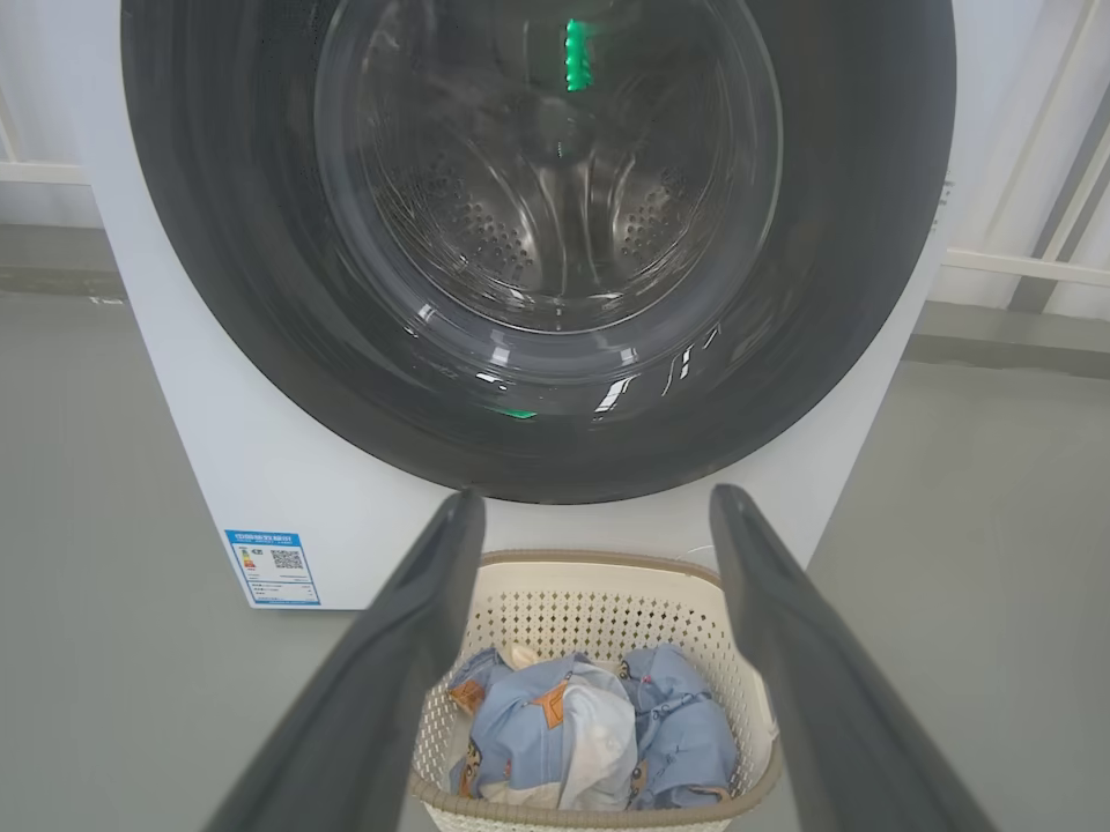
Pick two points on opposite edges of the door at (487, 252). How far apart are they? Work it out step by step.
True size ≈ 47.4 cm
Opposite edges: (176, 252), (920, 252)
Size in the image = 920 - 176 = 744 px
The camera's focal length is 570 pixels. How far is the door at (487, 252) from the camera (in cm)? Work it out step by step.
Depth = focal length * true size / size in the image = 570 * 47.4 / 744 = 36.3 cm
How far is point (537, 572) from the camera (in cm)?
53.9
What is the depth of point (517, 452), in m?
0.449
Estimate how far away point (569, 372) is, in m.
0.463
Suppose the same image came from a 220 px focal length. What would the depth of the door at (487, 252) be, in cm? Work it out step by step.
Depth = focal length * true size / size in the image = 220 * 47.4 / 744 = 14.0 cm
